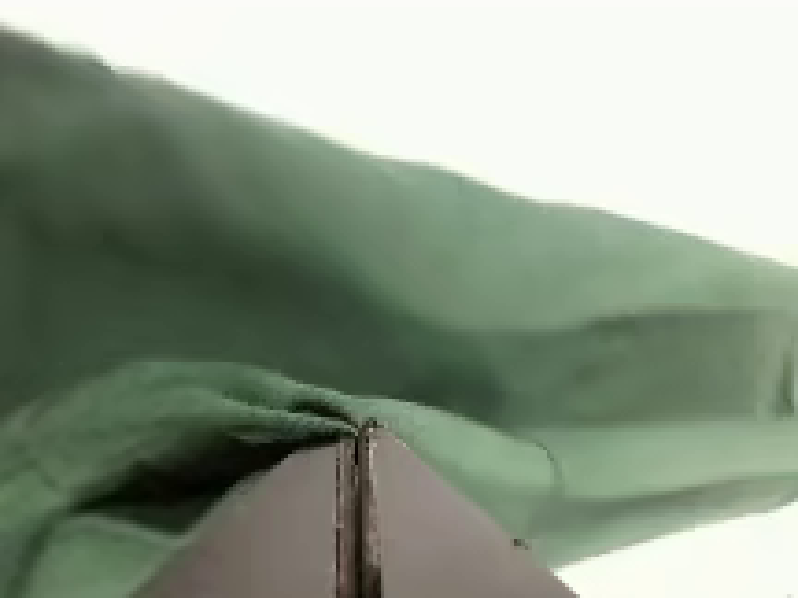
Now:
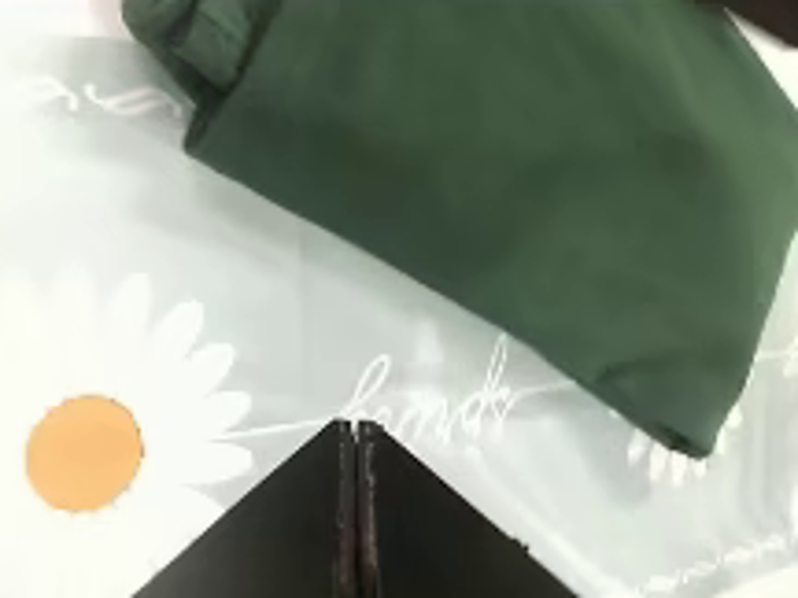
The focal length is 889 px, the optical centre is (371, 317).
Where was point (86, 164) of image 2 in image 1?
out of view
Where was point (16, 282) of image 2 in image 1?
out of view
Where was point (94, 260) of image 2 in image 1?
out of view
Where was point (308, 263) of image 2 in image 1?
out of view
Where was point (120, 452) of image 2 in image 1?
out of view
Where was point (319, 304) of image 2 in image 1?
out of view
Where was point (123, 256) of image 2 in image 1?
out of view
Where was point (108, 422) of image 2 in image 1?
out of view
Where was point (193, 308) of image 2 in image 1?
out of view
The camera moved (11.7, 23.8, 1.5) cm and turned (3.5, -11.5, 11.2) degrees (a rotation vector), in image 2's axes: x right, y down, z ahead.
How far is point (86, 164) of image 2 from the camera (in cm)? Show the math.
Match in image 1: out of view, so can't triangulate
Depth by eye ≈ 28.2 cm
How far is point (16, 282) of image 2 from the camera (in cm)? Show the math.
Match in image 1: out of view, so can't triangulate
Depth by eye ≈ 27.2 cm
